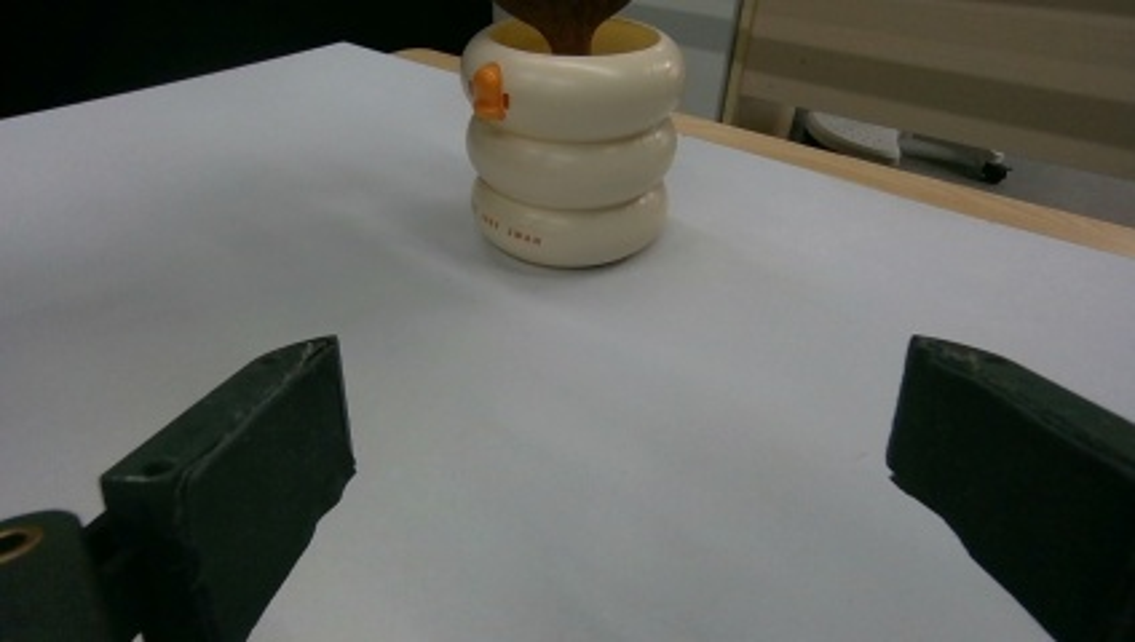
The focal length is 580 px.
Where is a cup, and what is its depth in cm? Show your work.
Position in the image: (571, 143)
Edges: (467, 133), (675, 133)
Apparent size = 675 − 467 = 208 px
Real size ≈ 9.6 cm
Distance = focal length × real size ÷ apparent size = 580 × 9.6 ÷ 208 = 26.8 cm
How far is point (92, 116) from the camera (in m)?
0.431
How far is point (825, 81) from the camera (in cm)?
129.2
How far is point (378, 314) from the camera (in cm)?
26.1
